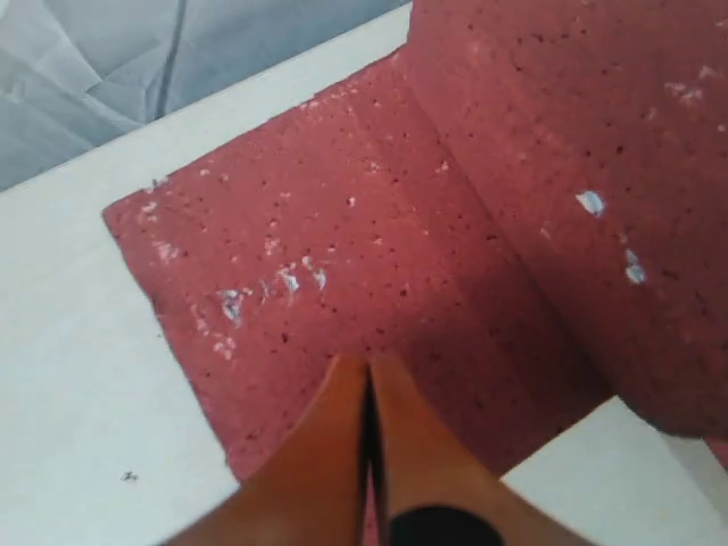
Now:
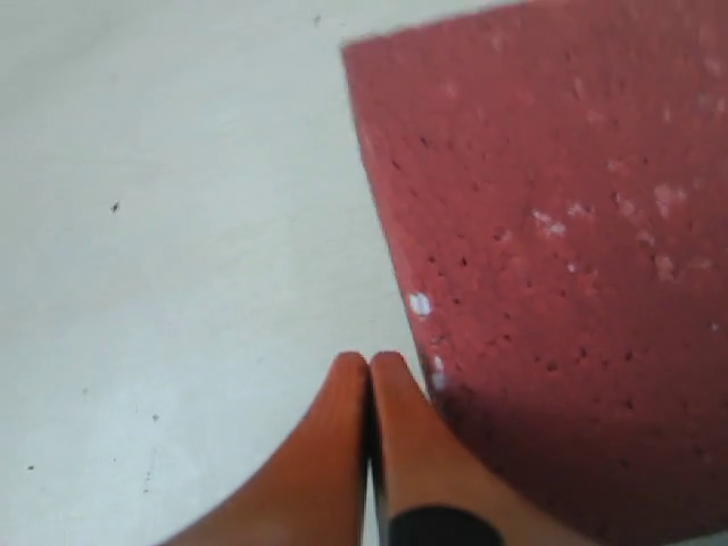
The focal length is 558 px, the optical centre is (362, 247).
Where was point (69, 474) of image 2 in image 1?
out of view
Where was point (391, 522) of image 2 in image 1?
on the gripper
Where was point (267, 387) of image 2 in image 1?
out of view
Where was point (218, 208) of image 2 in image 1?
out of view
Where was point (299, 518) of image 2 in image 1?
on the gripper
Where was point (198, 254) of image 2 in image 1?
out of view
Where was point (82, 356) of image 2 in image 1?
out of view
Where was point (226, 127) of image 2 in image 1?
out of view
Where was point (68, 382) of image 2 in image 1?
out of view
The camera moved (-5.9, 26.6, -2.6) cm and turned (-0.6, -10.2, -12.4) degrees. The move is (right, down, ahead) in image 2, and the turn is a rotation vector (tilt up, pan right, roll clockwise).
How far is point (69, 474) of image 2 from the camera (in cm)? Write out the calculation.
Same point in image 1: out of view, so can't triangulate
Estimated depth ≈ 19.8 cm
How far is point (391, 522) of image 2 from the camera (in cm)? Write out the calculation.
Same point in image 1: it moves with the camera, so can't triangulate
Estimated depth ≈ 6.2 cm
